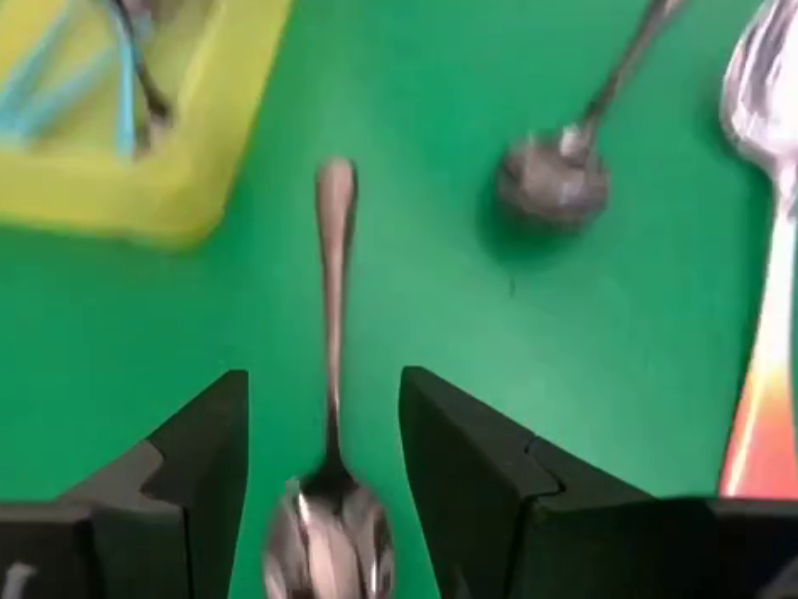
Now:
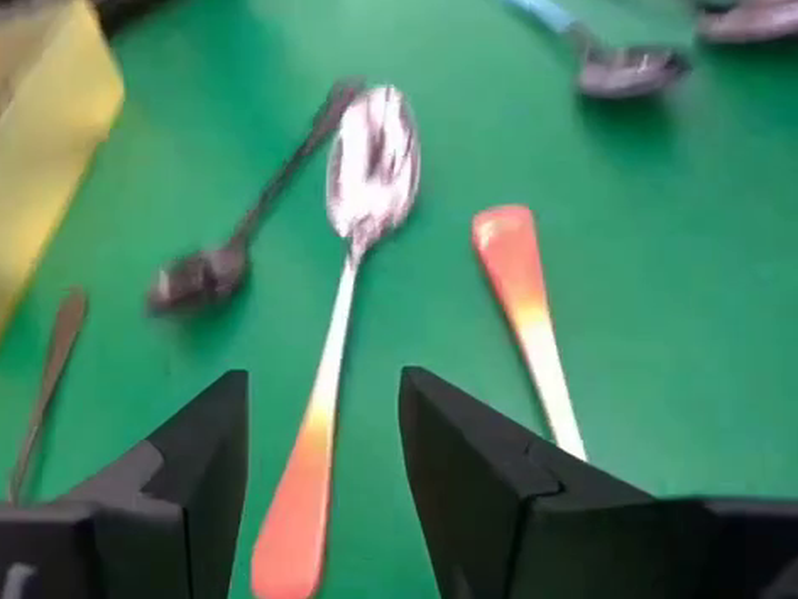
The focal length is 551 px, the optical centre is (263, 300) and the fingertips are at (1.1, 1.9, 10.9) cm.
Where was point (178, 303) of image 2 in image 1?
[533, 217]
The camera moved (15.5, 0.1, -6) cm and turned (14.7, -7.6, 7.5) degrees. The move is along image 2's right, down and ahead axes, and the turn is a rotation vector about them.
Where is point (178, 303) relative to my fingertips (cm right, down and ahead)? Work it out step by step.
Match in image 1: (533, 217)
Lens distortion: small
Corrected for the turn = (533, 217) rotated by (-14.7, 7.6, -7.5) degrees = (621, 316)
Disparity in x = 621 - 178 = 443 px
Pixels from centre = 621 - 263 = 358 px
Depth = (focal length × move right - pixels from centre × move ahead) / disparity = (551 × 15.5 - 358 × (-6)) / 443 = (8540.5 - (-2148)) / 443 = 10688.5 / 443 = 24.1 cm
Right of the camera = (x - centre x) × depth / focal length = (178 - 263) × 24.1 / 551 = -3.7 cm
Down from the camera = (y - centre y) × depth / focal length = (303 - 300) × 24.1 / 551 = 0.1 cm
Offset = (right, down, depth) - fingertips = (-3.7, 0.1, 24.1) - (1.1, 1.9, 10.9) = (-4.8, -1.8, 13.2) cm
Between the fingers? no
